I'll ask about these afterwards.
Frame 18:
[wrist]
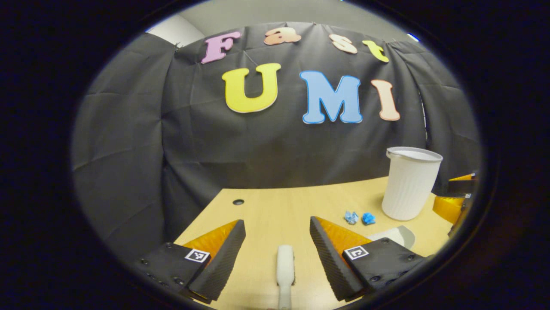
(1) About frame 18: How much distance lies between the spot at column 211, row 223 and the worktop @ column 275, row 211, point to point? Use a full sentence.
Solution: distance from the spot at column 211, row 223 to the worktop @ column 275, row 211 is roughly 25.8 centimeters
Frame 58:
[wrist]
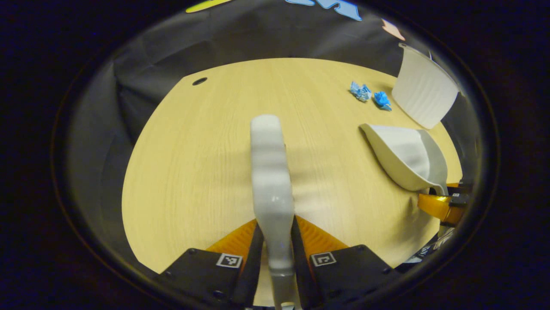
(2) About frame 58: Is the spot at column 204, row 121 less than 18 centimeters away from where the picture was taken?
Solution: No
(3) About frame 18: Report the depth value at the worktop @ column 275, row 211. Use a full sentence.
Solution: From the lens, the worktop @ column 275, row 211 is about 51.5 centimeters away.
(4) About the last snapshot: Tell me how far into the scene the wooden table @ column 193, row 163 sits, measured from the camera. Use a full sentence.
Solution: The z-distance from the camera to the wooden table @ column 193, row 163 is 19.6 centimeters.
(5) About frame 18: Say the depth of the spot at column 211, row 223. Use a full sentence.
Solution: The distance between the lens and the spot at column 211, row 223 is 42.1 centimeters.
